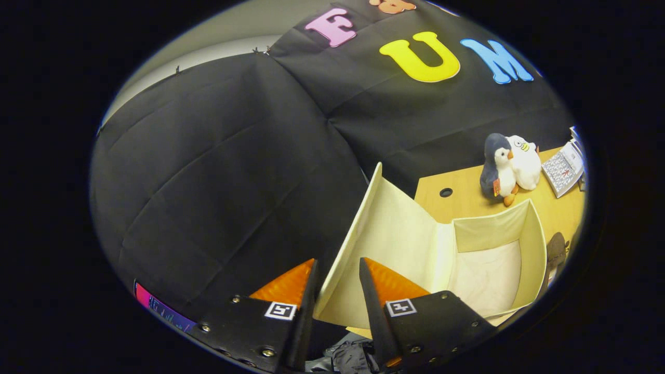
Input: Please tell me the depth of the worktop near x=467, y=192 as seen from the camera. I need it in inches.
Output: 19.9 in
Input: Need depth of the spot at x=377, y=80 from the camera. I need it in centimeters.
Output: 60.7 cm
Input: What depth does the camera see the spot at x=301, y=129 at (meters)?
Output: 0.721 m
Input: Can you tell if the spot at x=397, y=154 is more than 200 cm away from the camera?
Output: no
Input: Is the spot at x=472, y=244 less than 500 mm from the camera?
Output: yes
